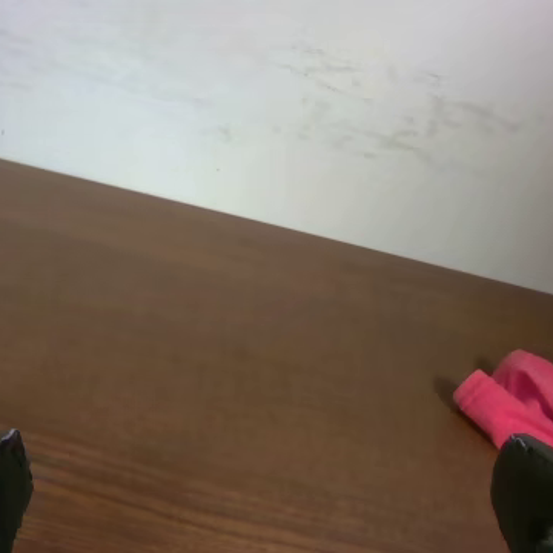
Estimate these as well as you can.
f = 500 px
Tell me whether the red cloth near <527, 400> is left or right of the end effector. right
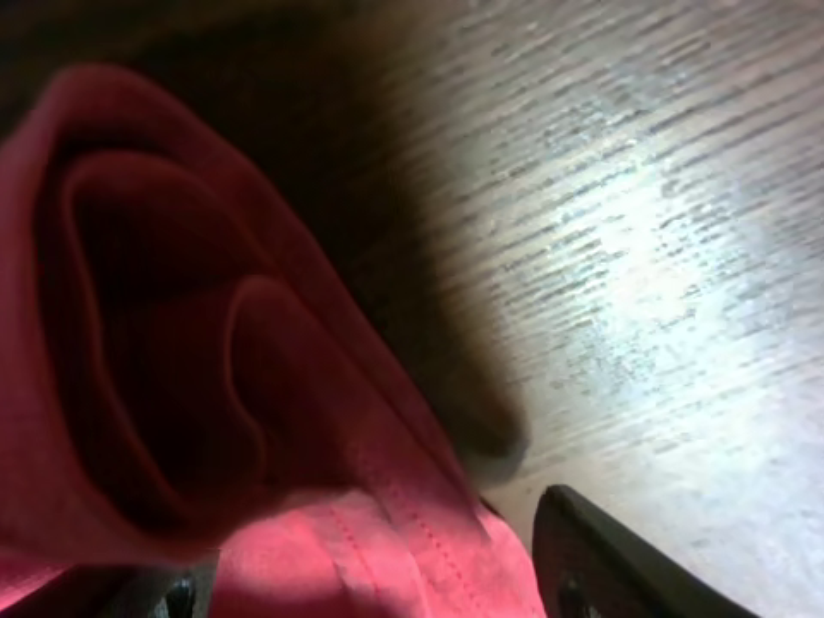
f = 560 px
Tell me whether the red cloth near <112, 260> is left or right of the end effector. left
